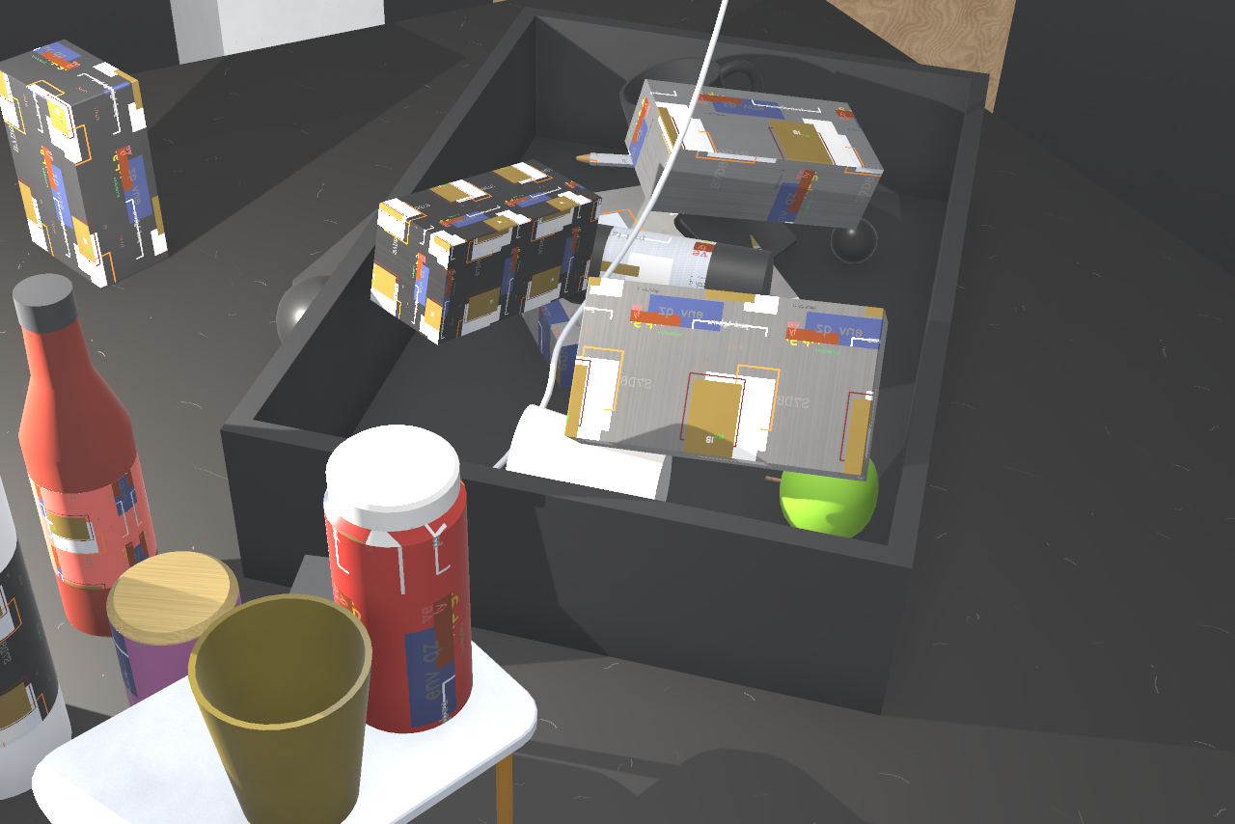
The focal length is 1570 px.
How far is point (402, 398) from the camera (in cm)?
112.3
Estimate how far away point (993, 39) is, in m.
2.280
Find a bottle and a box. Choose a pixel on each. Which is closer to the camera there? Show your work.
Bottle: at (78, 456), depth ≈ 85.5 cm
Box: at (83, 161), depth ≈ 115.3 cm
Depths: 85.5 < 115.3
Answer: bottle
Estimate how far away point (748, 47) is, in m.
1.319
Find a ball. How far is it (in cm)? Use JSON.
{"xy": [854, 242], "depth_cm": 125.4}
